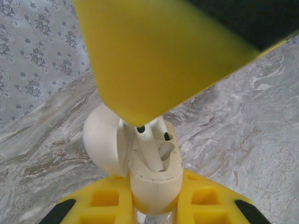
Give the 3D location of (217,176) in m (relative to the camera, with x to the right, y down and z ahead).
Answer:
(0.101, 0.098, 0.280)

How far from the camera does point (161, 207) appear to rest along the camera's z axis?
6.4 centimetres

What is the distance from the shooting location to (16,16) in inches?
16.98

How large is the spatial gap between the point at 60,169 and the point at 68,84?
30.1cm

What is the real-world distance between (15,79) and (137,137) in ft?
1.744

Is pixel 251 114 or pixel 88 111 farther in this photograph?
pixel 88 111

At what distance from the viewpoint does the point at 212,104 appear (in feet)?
1.286

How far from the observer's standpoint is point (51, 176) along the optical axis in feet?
1.078

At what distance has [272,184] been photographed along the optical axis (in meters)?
0.257

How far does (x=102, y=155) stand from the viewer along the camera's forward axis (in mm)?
66

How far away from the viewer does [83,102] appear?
476mm

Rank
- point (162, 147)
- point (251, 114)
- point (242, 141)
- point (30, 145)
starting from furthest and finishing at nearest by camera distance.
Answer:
point (30, 145) > point (251, 114) > point (242, 141) > point (162, 147)

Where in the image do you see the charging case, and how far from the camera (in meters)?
[157,182], 0.059 meters

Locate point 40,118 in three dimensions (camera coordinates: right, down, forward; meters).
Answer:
(-0.279, 0.016, 0.458)

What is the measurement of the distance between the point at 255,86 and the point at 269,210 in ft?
0.874

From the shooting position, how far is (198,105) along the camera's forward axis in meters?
0.398

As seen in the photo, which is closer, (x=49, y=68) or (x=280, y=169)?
(x=280, y=169)

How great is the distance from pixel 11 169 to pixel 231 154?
1.356ft
